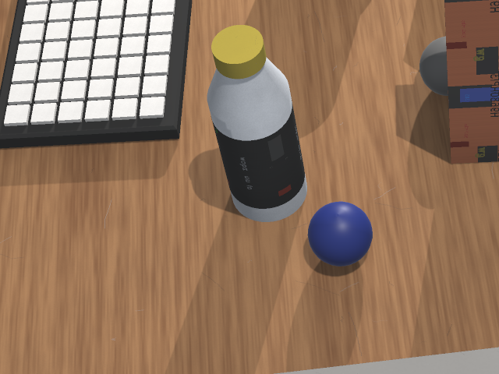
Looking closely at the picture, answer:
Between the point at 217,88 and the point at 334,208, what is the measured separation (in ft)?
0.343

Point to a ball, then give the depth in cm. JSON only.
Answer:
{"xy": [340, 234], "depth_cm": 83.3}

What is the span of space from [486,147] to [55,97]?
29.7 cm

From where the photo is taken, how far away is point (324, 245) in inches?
32.94

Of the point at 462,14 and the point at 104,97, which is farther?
the point at 104,97

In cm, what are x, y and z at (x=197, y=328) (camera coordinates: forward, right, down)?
(85.0, -3.2, 8.7)

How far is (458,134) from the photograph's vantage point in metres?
0.871

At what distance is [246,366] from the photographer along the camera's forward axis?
83.0cm

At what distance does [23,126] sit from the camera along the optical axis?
3.114 feet

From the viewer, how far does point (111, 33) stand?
3.234 ft

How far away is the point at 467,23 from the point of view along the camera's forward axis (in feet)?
2.590

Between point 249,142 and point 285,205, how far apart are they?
7.2 cm

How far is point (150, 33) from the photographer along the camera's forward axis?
0.981m

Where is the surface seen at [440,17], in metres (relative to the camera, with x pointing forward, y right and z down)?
(0.973, 0.134, -0.119)

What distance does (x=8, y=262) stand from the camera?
90.0cm

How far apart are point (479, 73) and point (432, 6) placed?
168 millimetres

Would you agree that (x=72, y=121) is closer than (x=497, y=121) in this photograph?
No
